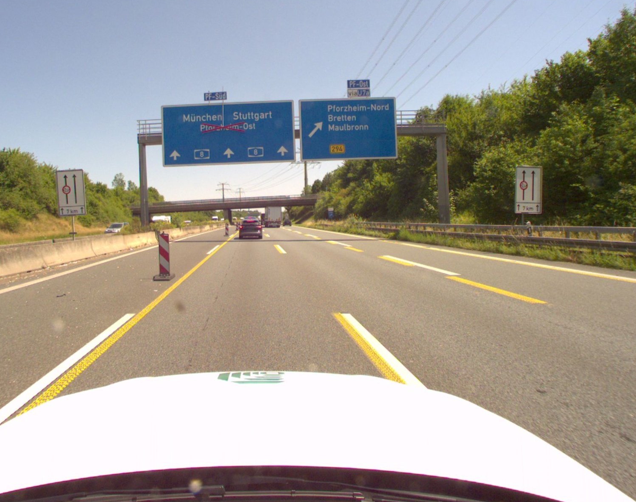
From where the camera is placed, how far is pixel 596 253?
14.7 metres

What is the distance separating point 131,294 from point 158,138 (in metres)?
21.9

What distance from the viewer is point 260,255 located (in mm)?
17107

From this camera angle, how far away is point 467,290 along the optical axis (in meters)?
9.36

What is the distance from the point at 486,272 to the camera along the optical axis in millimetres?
12249

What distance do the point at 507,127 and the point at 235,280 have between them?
113 feet

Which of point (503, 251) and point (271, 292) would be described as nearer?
point (271, 292)

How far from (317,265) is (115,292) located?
679 centimetres

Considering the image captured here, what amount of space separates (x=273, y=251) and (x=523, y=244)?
33.4ft

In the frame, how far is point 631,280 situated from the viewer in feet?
36.5

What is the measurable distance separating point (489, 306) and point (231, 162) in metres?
23.0

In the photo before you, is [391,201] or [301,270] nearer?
[301,270]

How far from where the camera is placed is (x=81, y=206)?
16.5 meters

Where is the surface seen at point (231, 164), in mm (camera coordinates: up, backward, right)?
(5946, -27720, -6177)

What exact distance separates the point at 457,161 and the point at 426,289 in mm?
29848

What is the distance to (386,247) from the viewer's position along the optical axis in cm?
2259

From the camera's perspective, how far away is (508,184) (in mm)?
27224

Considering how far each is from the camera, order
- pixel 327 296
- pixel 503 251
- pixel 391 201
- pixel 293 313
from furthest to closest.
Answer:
1. pixel 391 201
2. pixel 503 251
3. pixel 327 296
4. pixel 293 313

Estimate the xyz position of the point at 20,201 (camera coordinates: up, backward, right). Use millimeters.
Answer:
(6682, -51938, -42555)

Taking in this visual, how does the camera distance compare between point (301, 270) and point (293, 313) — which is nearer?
point (293, 313)

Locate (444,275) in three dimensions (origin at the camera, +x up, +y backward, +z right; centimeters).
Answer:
(-59, -1154, 313)

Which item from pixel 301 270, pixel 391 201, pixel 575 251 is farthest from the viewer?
pixel 391 201

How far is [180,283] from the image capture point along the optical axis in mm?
9682
